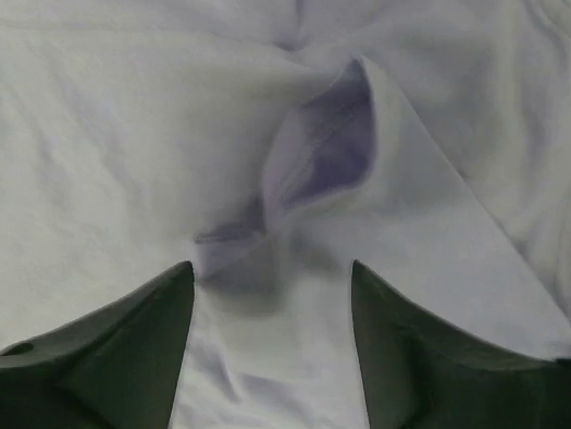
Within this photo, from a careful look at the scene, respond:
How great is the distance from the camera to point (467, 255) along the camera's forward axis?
0.206 meters

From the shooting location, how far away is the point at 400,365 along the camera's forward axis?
82 millimetres

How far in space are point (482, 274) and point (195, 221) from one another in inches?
5.59

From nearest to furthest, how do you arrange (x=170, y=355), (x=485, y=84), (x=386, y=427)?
(x=386, y=427)
(x=170, y=355)
(x=485, y=84)

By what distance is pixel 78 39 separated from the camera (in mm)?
151

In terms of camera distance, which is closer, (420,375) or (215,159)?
(420,375)

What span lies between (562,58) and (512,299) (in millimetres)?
117

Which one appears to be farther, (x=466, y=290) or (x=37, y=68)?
(x=466, y=290)

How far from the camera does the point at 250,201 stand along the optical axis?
0.180m

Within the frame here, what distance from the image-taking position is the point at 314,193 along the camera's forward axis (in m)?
0.182

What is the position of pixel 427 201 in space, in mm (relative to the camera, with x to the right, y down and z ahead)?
(65, -6, 194)

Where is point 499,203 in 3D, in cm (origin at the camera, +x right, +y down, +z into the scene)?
(10.0, -0.5, 19.9)

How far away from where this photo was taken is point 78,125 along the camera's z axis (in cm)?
16.0

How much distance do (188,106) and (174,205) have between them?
0.040 metres

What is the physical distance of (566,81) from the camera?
0.185 metres

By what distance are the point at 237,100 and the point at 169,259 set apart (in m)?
0.072

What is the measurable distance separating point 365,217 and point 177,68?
0.100 metres

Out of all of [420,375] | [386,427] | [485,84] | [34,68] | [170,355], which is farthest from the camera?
[485,84]

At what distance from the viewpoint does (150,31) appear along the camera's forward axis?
0.505 ft

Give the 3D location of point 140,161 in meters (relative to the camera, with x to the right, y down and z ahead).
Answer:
(-0.057, -0.021, 0.168)

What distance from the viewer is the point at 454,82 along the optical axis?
0.580 ft

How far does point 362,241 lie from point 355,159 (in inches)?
1.53
